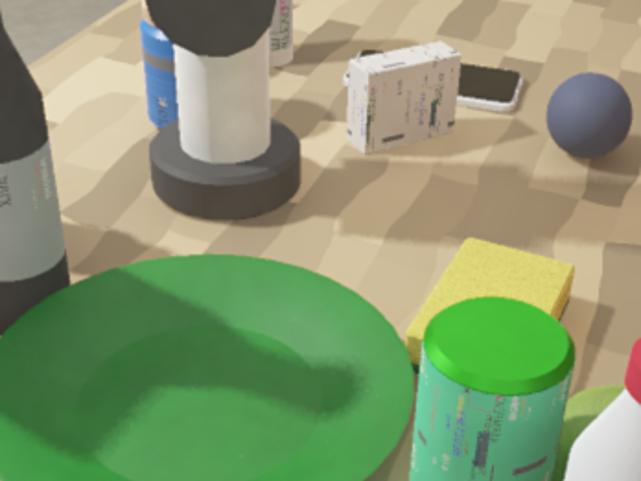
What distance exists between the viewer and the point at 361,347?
2.011 ft

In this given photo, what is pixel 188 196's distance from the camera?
0.741 meters

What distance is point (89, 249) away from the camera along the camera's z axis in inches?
28.28

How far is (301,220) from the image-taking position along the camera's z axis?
2.473 ft

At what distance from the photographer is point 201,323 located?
64.6cm

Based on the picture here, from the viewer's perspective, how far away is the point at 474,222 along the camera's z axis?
756mm

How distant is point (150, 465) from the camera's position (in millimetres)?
548

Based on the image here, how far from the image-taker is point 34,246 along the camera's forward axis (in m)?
0.614
